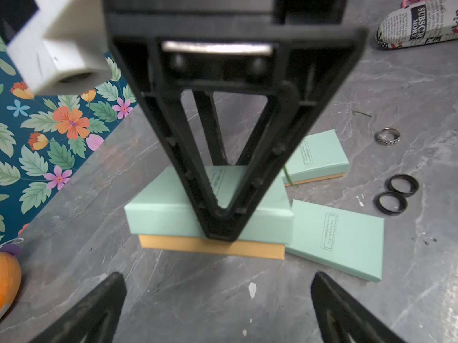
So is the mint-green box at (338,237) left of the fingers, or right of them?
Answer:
right
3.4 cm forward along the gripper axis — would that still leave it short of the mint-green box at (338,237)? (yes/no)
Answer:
yes
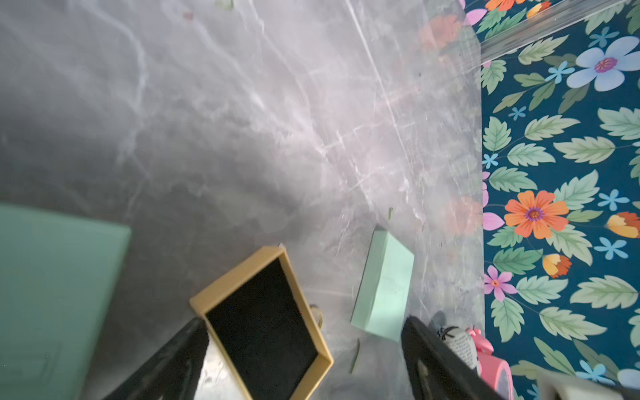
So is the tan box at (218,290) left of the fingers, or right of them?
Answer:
left
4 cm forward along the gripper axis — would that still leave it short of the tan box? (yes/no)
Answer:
no
